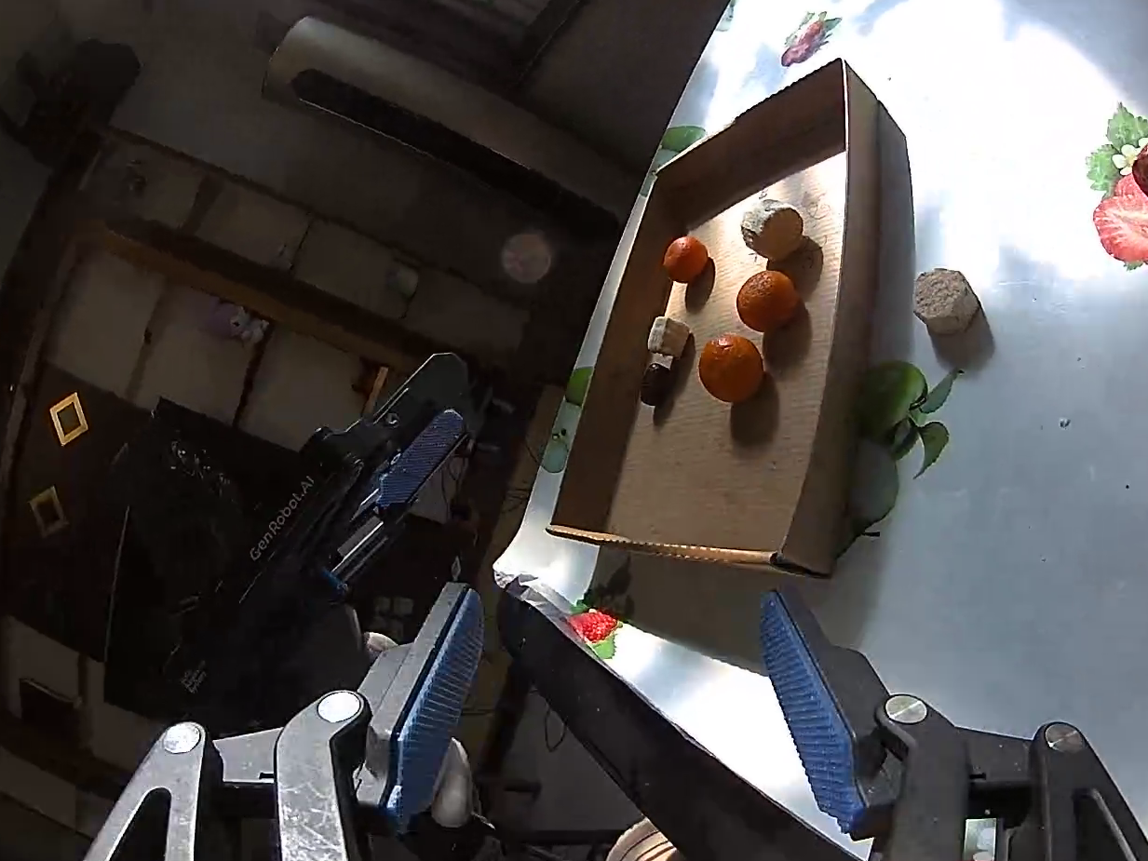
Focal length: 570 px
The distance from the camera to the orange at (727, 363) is 28.0 centimeters.
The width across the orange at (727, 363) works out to 3.3 centimeters.
